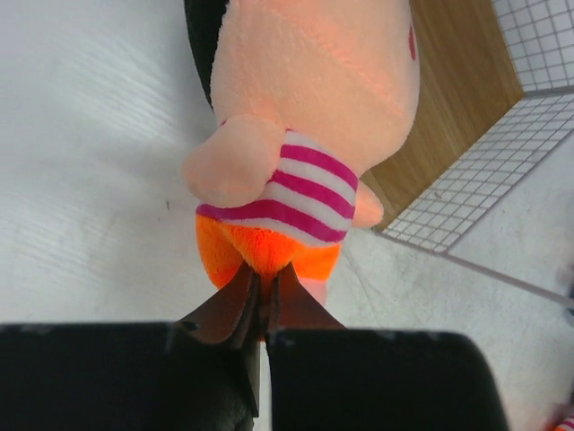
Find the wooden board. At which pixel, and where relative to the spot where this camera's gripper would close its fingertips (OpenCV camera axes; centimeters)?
(457,91), offset (14.8, -12.3, 14.0)

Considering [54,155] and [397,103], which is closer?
[397,103]

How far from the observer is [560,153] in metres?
0.37

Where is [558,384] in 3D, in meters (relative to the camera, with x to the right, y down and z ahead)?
(0.354, 0.213, 0.451)

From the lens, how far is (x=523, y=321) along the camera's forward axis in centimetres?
40.1

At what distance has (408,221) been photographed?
28.0cm

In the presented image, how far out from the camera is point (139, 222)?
9.12 inches

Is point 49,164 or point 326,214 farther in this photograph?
point 49,164

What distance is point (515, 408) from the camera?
42.8 cm

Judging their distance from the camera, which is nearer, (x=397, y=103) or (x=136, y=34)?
(x=397, y=103)

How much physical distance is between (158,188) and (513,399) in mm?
473

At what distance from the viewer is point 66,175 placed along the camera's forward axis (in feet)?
0.69

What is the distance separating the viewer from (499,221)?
0.35 m

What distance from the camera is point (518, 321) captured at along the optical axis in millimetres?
398

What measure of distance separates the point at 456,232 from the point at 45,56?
27.4 centimetres

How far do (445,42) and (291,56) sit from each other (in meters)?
0.22

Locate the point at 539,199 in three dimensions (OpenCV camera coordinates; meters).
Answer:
(0.271, -0.021, 0.371)

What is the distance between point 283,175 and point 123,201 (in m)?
0.14
